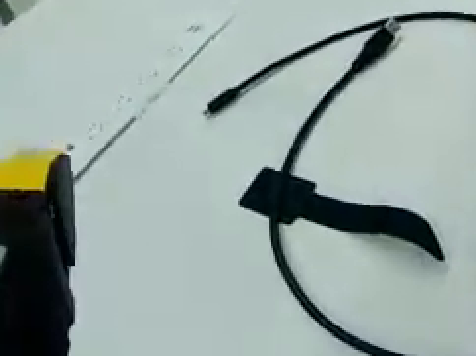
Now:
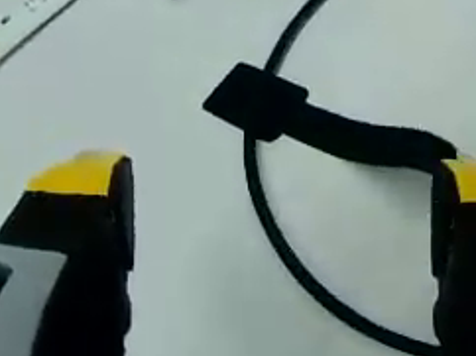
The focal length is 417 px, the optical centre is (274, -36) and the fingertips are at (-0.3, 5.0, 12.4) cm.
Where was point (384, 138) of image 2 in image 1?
[373, 215]
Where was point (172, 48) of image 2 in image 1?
[208, 161]
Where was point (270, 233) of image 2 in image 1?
[295, 292]
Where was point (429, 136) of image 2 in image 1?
[405, 212]
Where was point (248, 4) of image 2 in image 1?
[265, 120]
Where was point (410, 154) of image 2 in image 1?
[393, 226]
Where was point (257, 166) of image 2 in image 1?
[282, 245]
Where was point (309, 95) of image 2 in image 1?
[316, 186]
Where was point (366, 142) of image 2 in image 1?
[361, 219]
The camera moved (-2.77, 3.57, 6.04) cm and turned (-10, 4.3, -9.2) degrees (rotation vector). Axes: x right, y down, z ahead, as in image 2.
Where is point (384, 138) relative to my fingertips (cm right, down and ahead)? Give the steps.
Match in image 1: (373, 215)
Lens distortion: significant, but it mostly cancels in the depth
Corrected for the turn = (373, 215) rotated by (10, -4.3, 9.2) degrees = (302, 131)
Shift in x = 302 − 384 = -82 px
Pixels from centre = 302 − 274 = 28 px
Depth = (focal length × move right − pixels from centre × move ahead) / shift = (417 × (-2.77) − 28 × 6.04) / (-82) = (-1155.09 − 169.12) / (-82) = -1324.21 / (-82) = 16.1 cm
Right of the camera ≈ 4.7 cm
Down from the camera ≈ 7.4 cm
From the fingertips = (right, down, depth) − fingertips = (4.7, 7.4, 16.1) − (-0.3, 5.0, 12.4) = (5.0, 2.4, 3.7) cm
If I closed now, would that point be between the fingertips? no
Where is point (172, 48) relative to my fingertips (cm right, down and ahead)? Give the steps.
Match in image 1: (208, 161)
Lens distortion: too large to triangulate
Depth ≈ 24.0 cm
Right of the camera ≈ -6.1 cm
Down from the camera ≈ 5.0 cm
From the fingertips = (right, down, depth) − fingertips = (-6.1, 5.0, 24.0) − (-0.3, 5.0, 12.4) = (-5.8, 0.0, 11.6) cm
If I closed now, would that point be between the fingertips? no
